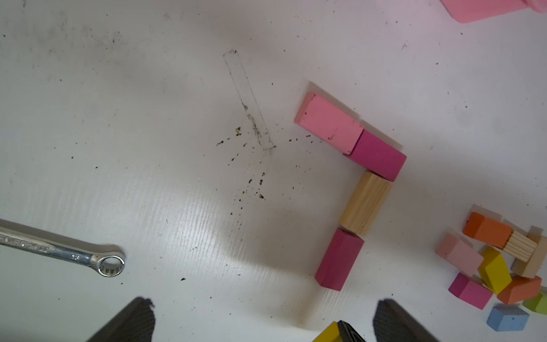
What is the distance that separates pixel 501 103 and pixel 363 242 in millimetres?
221

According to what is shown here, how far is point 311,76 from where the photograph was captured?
0.223m

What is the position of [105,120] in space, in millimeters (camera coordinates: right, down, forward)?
(-131, -37, 186)

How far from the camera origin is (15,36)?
16.1 centimetres

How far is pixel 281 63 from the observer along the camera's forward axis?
213 millimetres

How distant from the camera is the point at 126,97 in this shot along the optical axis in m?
0.187

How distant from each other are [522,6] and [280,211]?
24.7cm

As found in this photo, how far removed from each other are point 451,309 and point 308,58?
0.380 metres

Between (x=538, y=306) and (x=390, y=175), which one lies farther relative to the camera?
(x=538, y=306)

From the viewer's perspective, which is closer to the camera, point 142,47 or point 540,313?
point 142,47

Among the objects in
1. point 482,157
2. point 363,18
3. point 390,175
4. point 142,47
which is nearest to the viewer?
point 142,47

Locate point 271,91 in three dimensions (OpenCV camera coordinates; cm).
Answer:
(-0.2, -6.5, 21.6)

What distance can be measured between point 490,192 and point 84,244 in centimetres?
45.3

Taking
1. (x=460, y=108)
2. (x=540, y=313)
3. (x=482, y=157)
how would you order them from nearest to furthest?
1. (x=460, y=108)
2. (x=482, y=157)
3. (x=540, y=313)

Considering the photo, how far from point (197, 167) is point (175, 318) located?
148 millimetres

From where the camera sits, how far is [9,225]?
185 mm

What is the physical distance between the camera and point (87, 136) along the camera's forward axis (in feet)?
0.609

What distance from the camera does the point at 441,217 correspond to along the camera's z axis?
30.9 cm

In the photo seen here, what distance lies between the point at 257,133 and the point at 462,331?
42.0cm

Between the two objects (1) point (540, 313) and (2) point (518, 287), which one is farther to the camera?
(1) point (540, 313)

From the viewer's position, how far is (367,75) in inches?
9.36

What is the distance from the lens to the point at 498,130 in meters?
0.300

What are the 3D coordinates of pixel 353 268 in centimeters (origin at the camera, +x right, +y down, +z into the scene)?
(9.3, 10.6, 29.1)
